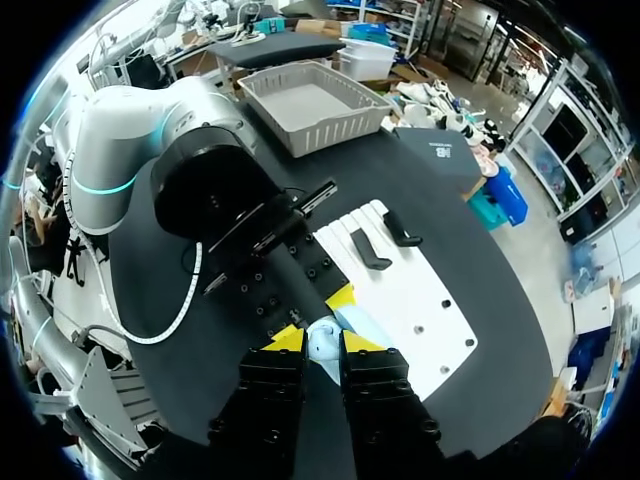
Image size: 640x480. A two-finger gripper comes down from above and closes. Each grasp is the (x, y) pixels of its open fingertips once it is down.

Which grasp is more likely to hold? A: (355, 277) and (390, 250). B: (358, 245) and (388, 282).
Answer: A

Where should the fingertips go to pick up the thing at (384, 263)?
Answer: [[350, 229], [381, 281]]

